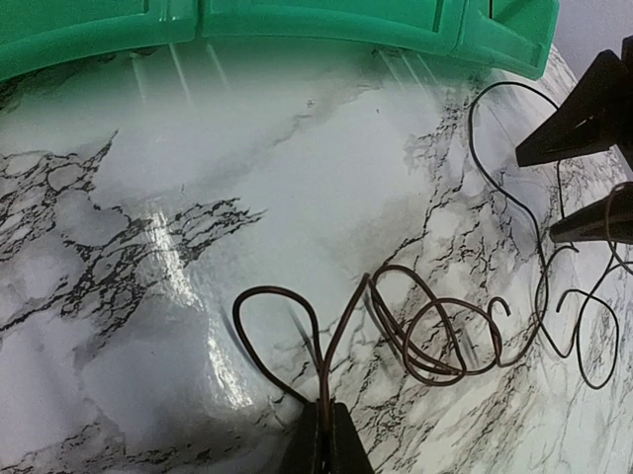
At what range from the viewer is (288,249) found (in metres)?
0.109

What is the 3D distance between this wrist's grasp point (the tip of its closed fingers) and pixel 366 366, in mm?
24

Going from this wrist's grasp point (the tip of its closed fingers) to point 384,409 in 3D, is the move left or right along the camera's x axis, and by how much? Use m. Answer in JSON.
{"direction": "right", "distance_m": 0.021}

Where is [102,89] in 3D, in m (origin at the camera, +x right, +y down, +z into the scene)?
(-0.080, -0.056, 0.094)

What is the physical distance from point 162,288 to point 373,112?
114 millimetres

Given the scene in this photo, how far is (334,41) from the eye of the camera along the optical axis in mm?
147

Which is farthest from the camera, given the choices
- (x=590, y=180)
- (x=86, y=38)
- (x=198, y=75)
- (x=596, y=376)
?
(x=590, y=180)

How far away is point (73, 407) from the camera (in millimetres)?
68

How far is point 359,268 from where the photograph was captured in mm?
118

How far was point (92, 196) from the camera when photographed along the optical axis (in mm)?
86

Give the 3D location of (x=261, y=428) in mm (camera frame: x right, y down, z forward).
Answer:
(-19, 56, 89)

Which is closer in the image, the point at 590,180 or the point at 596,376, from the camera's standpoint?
the point at 596,376

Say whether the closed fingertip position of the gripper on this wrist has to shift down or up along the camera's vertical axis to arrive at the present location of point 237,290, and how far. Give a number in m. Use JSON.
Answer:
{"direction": "up", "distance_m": 0.039}

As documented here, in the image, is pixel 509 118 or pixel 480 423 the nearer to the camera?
pixel 480 423

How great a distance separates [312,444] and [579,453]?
225mm

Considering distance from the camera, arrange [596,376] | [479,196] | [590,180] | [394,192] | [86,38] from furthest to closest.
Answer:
1. [590,180]
2. [596,376]
3. [479,196]
4. [394,192]
5. [86,38]

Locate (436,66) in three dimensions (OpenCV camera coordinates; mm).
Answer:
(71, -110, 180)

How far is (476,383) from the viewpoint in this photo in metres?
0.127

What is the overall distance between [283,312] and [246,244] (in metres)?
0.024

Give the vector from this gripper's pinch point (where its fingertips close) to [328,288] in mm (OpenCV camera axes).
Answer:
(1, -38, 18)

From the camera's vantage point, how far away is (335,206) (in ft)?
0.396

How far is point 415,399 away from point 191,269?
0.302ft

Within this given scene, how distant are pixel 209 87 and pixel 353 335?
105 mm

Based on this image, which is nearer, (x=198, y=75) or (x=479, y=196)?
(x=198, y=75)

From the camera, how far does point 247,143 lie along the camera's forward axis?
0.369ft

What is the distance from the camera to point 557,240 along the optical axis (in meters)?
0.131
